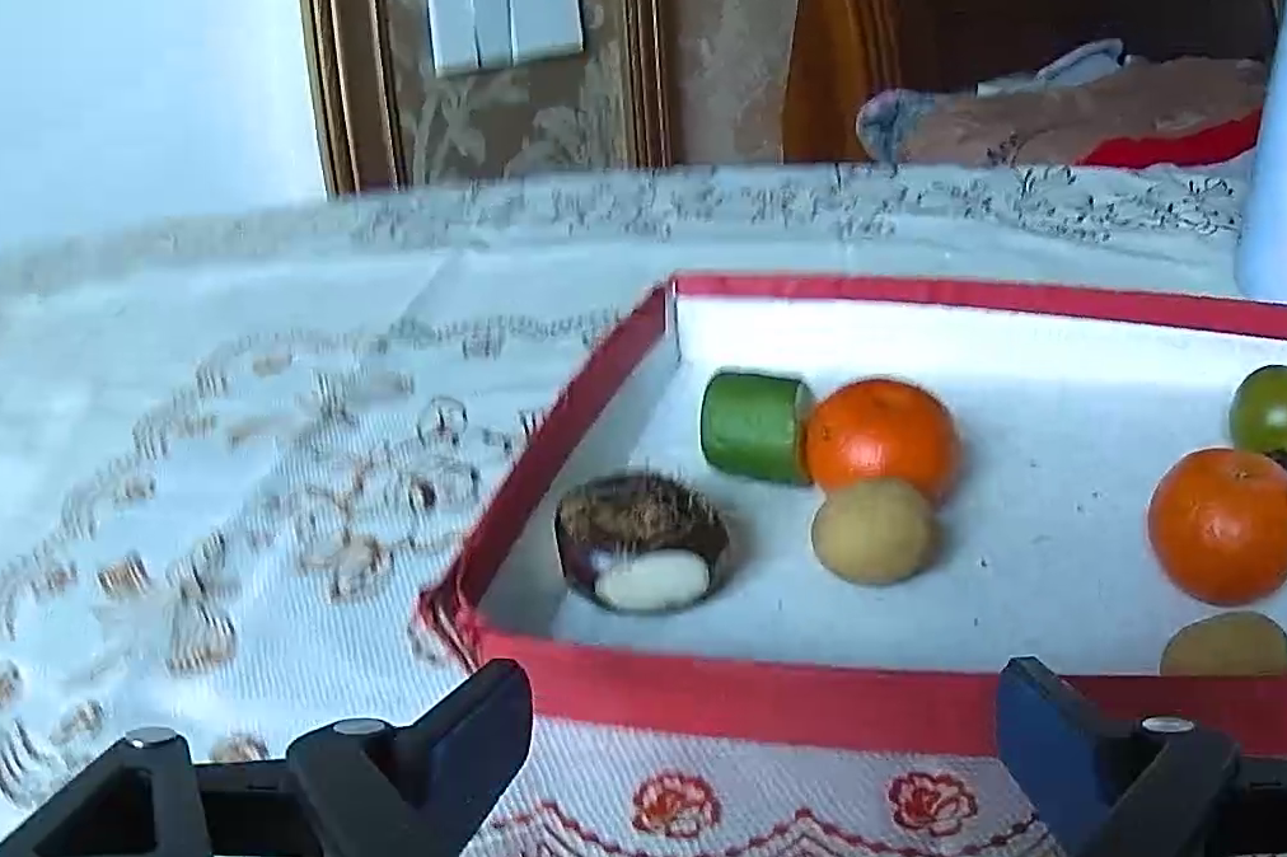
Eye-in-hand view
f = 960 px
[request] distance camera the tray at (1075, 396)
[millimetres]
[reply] 329 millimetres
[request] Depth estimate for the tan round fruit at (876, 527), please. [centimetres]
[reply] 23.6 centimetres
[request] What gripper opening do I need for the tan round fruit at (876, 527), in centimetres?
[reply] 3.2 centimetres
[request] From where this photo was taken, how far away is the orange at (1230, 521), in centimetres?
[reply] 21.7 centimetres
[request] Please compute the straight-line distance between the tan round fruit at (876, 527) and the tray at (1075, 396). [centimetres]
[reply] 13.1 centimetres
